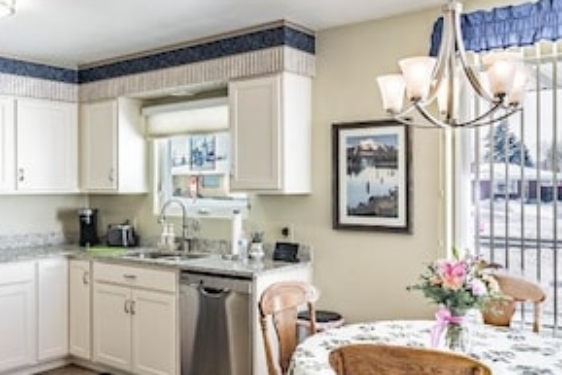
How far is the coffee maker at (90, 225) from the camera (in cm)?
529.7
